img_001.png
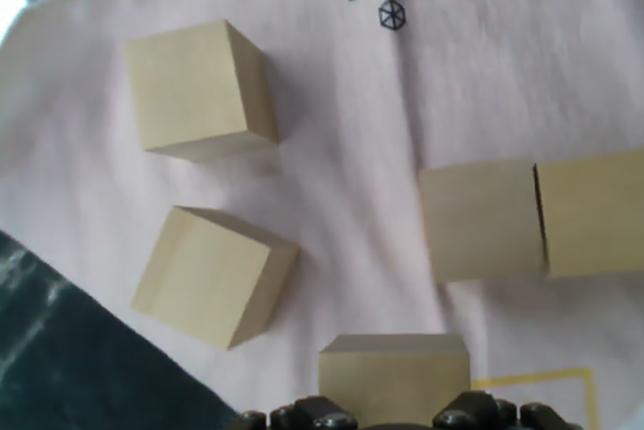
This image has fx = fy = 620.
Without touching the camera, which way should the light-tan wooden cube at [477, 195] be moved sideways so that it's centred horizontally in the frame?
left

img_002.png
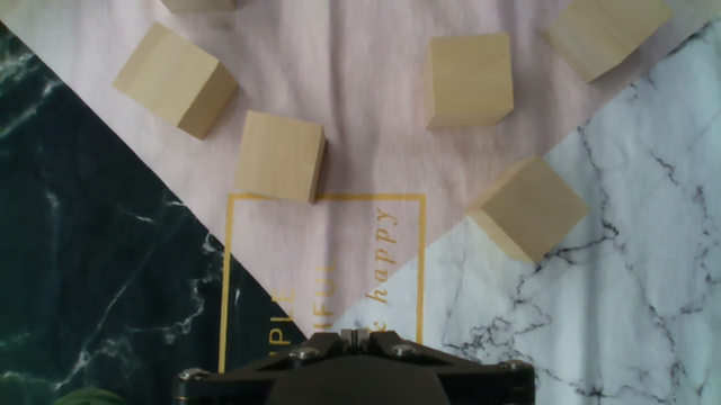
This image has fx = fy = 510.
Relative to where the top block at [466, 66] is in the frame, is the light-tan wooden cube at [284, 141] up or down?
down

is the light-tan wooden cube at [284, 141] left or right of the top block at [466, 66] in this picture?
left

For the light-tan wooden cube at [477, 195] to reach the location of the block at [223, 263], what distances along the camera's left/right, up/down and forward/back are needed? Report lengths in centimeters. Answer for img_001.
left: 13 centimetres, down: 4 centimetres and forward: 1 centimetre

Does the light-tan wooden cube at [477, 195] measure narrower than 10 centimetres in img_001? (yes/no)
yes

